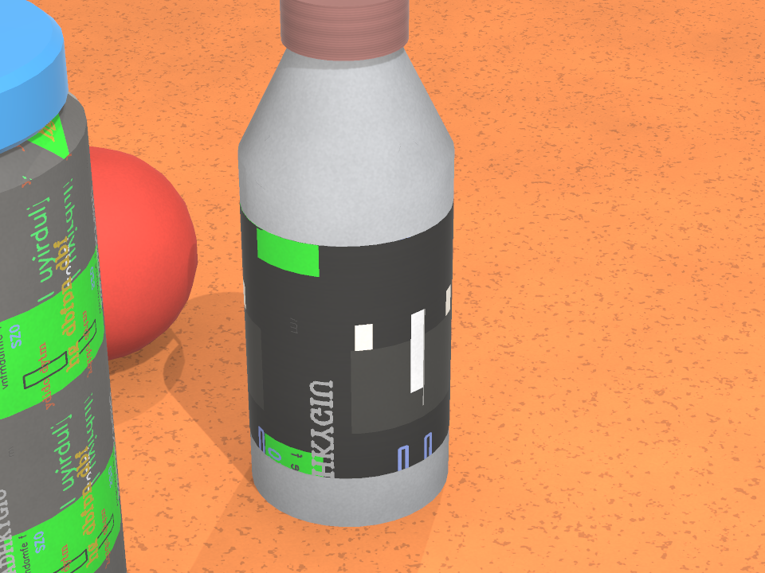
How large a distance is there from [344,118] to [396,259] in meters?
0.04

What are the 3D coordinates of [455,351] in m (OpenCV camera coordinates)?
(0.022, 0.019, 0.531)

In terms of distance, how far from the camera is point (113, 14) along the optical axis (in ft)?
2.56

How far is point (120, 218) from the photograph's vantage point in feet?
1.62

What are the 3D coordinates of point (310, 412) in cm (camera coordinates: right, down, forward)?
(-1.8, 3.1, 44.1)

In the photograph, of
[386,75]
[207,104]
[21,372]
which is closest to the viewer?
[21,372]

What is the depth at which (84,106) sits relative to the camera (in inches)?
27.28

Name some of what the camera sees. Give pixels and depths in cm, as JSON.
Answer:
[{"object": "bottle", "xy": [347, 270], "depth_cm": 42.0}]

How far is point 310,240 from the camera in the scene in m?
0.42

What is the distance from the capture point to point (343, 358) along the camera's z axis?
1.414ft

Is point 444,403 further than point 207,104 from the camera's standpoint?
No

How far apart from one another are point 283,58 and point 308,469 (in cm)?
10.4

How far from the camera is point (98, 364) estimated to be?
383 millimetres

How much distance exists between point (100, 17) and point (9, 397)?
0.45m

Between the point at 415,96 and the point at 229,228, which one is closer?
the point at 415,96

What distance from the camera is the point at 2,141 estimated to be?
0.34 metres

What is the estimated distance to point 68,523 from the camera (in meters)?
0.38

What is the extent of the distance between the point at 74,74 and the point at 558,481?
13.04 inches
